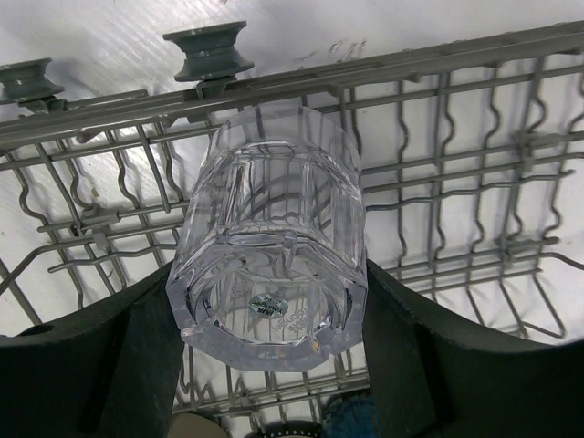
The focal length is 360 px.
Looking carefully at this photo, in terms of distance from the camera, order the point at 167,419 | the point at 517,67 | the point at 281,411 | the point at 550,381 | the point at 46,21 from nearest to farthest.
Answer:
1. the point at 550,381
2. the point at 167,419
3. the point at 46,21
4. the point at 517,67
5. the point at 281,411

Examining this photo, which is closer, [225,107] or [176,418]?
[225,107]

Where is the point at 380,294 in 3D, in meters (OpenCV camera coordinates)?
(0.026, 0.021, 0.103)

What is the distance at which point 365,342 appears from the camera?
120 millimetres

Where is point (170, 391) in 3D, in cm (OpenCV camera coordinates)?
(-3.7, 5.2, 11.0)

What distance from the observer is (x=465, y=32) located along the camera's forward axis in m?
0.204

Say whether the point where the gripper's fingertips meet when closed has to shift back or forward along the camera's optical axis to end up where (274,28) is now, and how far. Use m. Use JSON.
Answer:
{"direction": "forward", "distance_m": 0.045}

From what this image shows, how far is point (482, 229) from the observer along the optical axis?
0.876 feet

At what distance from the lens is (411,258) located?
0.275 m

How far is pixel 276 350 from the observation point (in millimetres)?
128

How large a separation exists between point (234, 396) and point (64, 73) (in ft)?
0.938

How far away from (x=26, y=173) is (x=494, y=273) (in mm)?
344

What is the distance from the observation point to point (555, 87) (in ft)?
0.733

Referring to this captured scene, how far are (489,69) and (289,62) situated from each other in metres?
0.121

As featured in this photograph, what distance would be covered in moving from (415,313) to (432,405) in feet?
0.083

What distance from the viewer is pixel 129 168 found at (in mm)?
221

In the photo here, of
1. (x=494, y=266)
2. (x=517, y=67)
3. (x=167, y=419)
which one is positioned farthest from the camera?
(x=494, y=266)

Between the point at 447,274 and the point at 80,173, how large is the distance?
0.273m

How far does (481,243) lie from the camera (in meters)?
0.274

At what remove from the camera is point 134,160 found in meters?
0.219

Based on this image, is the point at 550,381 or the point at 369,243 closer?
the point at 550,381

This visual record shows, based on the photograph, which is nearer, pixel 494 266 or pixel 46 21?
pixel 46 21

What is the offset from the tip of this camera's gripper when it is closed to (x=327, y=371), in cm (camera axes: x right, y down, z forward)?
(3.9, 12.0, 17.7)

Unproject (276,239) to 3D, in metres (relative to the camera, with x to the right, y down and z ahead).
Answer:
(-0.004, 0.006, 0.110)

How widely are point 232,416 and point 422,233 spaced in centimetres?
24.0

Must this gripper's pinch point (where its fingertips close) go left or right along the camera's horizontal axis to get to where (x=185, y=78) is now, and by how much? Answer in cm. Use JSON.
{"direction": "left", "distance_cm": 3.1}

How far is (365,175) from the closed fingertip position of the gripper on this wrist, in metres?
0.115
